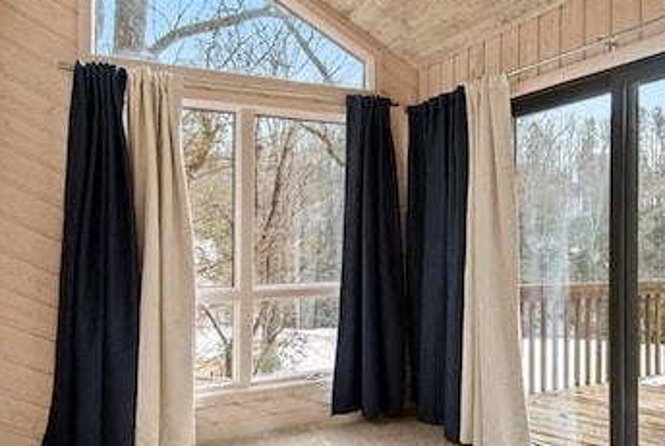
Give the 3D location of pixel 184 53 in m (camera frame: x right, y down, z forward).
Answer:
(-0.81, -0.95, 3.33)

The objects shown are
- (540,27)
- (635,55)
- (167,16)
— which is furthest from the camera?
(167,16)

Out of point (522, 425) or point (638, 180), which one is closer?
point (638, 180)

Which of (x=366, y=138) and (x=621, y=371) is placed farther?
(x=366, y=138)

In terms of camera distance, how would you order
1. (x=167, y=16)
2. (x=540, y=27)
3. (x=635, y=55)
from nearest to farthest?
(x=635, y=55), (x=540, y=27), (x=167, y=16)

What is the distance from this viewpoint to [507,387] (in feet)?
9.25

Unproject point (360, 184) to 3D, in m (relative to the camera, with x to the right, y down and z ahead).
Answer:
(0.18, -0.23, 3.50)

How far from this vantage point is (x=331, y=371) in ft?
11.9

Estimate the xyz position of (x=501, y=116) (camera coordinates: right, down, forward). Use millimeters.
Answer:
(880, -548, 2899)

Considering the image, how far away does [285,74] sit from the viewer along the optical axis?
3.53m

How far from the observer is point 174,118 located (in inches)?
122

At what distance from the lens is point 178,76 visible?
316 centimetres

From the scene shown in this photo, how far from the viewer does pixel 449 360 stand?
3189 millimetres

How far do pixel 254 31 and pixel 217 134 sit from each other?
662 millimetres

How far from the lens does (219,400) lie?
3.33 meters

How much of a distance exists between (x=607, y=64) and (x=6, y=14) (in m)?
2.82

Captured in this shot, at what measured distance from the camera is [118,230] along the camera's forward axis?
2.98 m

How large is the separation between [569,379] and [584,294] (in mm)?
472

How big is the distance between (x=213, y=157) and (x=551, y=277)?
2.00m

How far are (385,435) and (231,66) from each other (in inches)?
91.3

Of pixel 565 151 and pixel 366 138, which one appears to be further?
pixel 366 138

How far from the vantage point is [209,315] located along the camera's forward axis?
3.39 m

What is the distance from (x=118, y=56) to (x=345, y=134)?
134 centimetres
